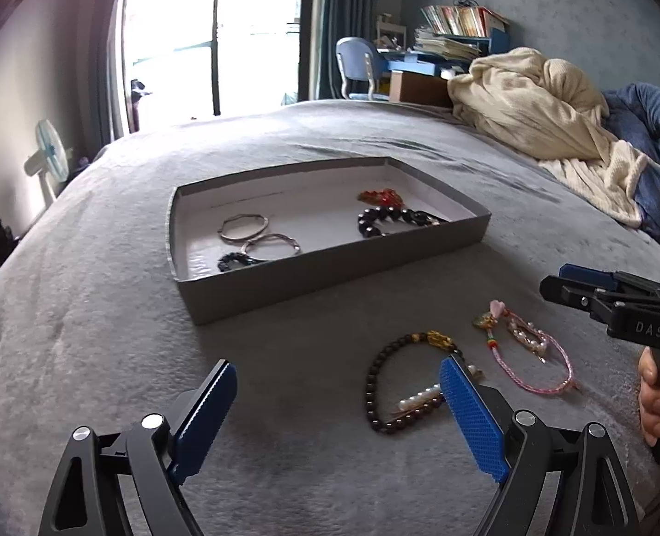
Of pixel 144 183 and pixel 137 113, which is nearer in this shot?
pixel 144 183

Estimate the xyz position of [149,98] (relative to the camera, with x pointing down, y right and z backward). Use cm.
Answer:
(-171.3, -179.1, -202.0)

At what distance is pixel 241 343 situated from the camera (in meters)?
0.16

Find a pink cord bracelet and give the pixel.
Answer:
(532, 350)

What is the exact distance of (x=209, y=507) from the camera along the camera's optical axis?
80 mm

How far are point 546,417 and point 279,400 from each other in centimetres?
15.6

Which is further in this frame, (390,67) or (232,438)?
(390,67)

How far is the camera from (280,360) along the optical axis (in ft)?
0.51

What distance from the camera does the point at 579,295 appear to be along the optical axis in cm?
13.0

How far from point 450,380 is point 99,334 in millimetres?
222

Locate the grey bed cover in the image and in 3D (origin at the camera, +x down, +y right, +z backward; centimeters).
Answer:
(108, 327), at (4.0, -16.3, -15.9)

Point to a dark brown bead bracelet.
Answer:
(384, 382)

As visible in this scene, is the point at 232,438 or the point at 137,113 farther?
the point at 137,113

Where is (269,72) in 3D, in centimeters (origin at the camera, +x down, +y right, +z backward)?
(-181.8, -57.4, -214.5)

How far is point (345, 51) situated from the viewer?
1241mm

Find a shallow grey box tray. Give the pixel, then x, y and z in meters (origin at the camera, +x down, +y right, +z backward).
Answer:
(339, 267), at (-0.001, 0.007, -0.196)

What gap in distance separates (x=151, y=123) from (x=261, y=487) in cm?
317.3

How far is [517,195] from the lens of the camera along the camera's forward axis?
0.43 m

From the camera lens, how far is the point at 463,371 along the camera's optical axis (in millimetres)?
91

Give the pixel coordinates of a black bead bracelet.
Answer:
(383, 214)

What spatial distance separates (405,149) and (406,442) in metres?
0.58

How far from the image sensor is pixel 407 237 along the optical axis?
0.691ft

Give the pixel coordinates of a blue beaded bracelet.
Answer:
(238, 260)
